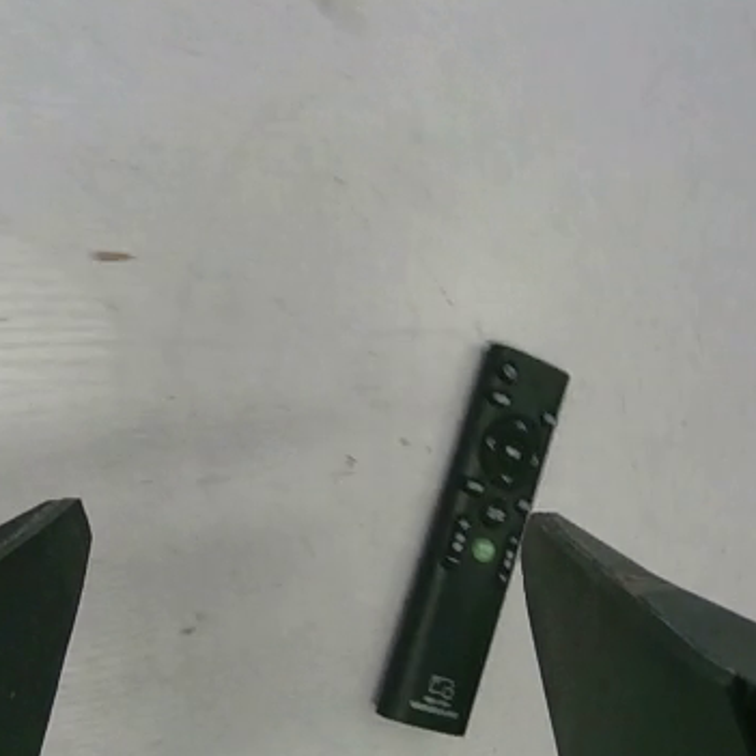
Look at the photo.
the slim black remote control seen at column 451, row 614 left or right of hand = right
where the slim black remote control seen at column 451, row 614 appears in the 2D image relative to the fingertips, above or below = below
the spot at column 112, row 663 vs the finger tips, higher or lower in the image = lower
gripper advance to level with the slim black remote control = 6.8 cm
